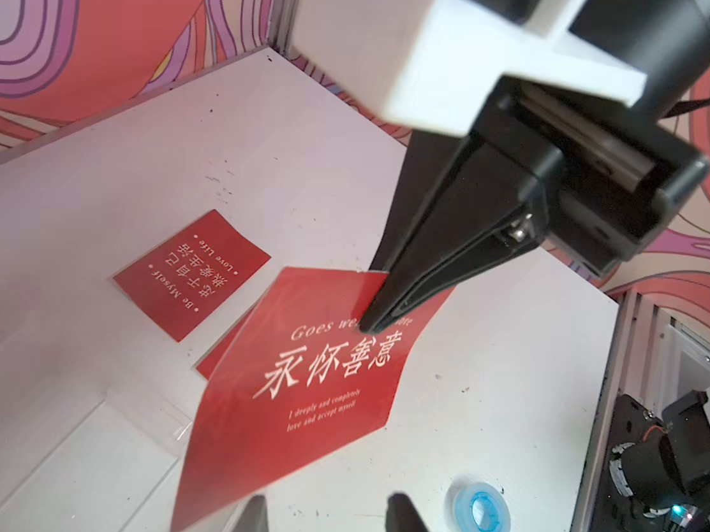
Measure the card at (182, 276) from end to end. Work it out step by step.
True span ≈ 13.9 cm
Endpoints: (144, 312), (234, 229)
Apparent span = √((234 − 144)² + (312 − 229)²) = 122 px
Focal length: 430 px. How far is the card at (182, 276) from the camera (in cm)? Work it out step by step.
Depth = focal length × true span / apparent span = 430 × 13.9 / 122 = 49.0 cm
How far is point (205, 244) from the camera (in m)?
0.498
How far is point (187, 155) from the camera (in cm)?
56.8
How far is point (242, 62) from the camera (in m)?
0.715
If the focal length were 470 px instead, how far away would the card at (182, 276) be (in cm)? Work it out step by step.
Depth = focal length × true span / apparent span = 470 × 13.9 / 122 = 53.5 cm
